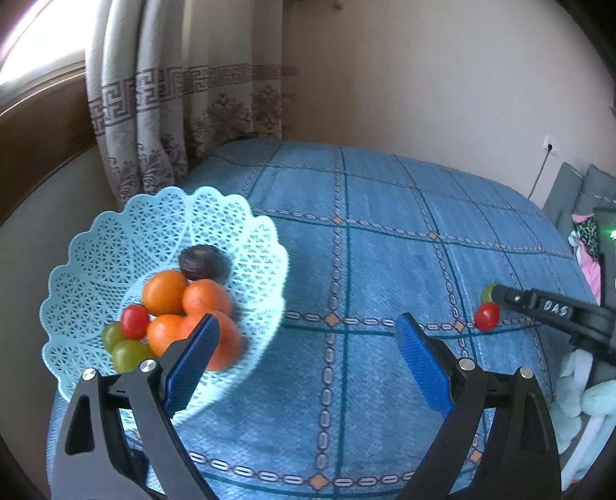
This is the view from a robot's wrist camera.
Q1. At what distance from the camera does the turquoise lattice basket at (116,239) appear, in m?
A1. Depth: 0.184 metres.

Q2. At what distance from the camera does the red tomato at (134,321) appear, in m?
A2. Depth: 0.130 metres.

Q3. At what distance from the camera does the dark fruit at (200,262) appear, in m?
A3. Depth: 0.180 metres.

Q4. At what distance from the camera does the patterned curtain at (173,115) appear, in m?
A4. Depth: 0.252 metres.

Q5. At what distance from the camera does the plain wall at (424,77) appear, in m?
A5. Depth: 0.748 metres.

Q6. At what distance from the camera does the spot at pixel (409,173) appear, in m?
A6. Depth: 0.405 metres.

